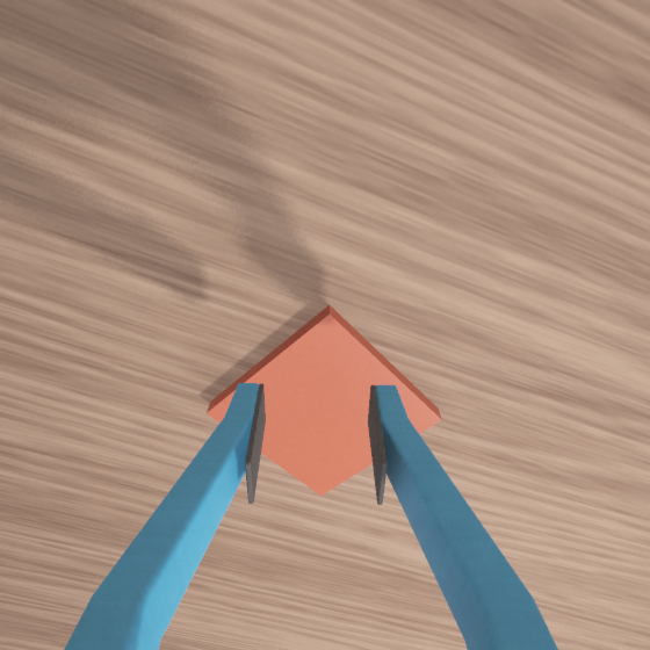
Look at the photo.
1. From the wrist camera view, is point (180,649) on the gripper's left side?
Yep.
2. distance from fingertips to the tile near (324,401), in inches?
2.0in.
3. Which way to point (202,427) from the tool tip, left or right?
Left.
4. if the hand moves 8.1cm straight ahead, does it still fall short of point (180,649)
Nope.
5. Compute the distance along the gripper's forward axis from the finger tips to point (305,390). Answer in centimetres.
3.9cm.
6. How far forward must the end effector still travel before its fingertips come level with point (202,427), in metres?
0.048m.
